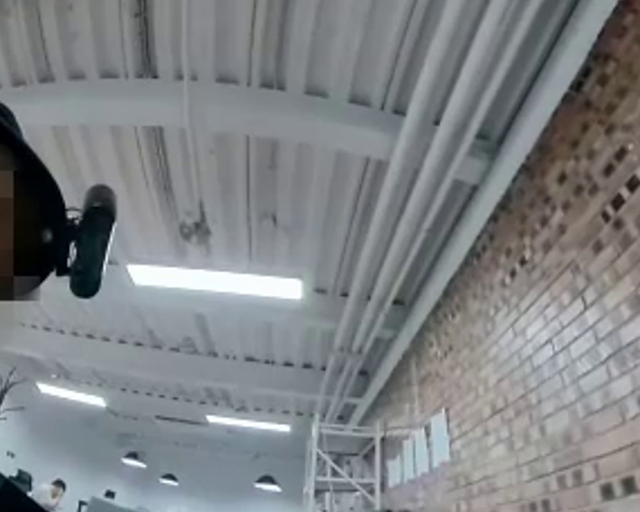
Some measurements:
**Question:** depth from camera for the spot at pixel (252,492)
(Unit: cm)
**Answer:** 430.7 cm

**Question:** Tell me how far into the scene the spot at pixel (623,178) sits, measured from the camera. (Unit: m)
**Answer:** 0.755 m

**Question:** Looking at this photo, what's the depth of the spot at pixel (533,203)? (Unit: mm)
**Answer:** 1218 mm

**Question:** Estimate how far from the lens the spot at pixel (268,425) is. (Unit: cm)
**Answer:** 425.5 cm

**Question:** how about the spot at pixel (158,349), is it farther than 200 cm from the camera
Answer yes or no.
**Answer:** yes

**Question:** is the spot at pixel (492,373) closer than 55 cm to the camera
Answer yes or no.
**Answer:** no

